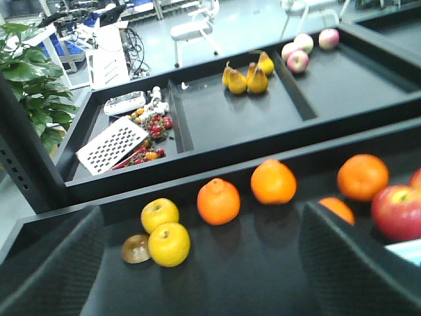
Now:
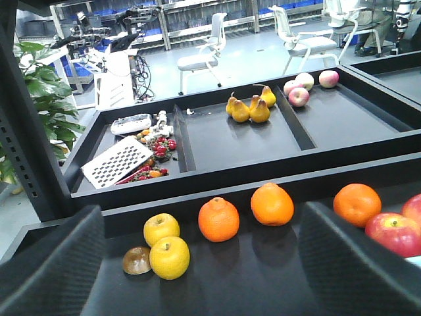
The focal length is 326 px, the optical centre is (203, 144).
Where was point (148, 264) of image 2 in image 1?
[148, 253]
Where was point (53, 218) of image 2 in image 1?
[48, 210]
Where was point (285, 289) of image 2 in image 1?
[291, 271]
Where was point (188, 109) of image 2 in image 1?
[183, 83]
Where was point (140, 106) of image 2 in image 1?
[133, 84]
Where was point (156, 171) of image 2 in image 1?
[152, 153]
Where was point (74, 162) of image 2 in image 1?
[68, 147]
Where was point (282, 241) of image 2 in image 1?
[285, 220]
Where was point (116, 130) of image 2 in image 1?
[109, 110]
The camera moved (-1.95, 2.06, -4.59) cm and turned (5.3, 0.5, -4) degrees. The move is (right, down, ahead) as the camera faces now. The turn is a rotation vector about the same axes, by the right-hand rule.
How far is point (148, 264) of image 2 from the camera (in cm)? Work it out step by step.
Same point in image 1: (148, 253)
Lens distortion: small
Without the rotation = (148, 253) rotated by (-5.3, -0.5, 4) degrees = (134, 283)
Disparity in y = 283 − 264 = 19 px
Pixels from centre = 283 − 144 = 139 px
Depth = (focal length × move down − pixels from centre × move ahead) / disparity = (326 × 2.06 − 139 × (-4.59)) / 19 = (671.56 − (-638.01)) / 19 = 1309.57 / 19 = 68.9 cm
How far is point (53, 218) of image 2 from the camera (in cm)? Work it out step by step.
Same point in image 1: (48, 210)
Lens distortion: small
Without the rotation = (48, 210) rotated by (-5.3, -0.5, 4) degrees = (36, 231)
Disparity in x = 36 − 53 = -17 px
Pixels from centre = 36 − 203 = -167 px
Depth = (focal length × move right − pixels from centre × move ahead) / disparity = (326 × (-1.95) − (-167) × (-4.59)) / (-17) = (-635.7 − 766.53) / (-17) = -1402.23 / (-17) = 82.5 cm
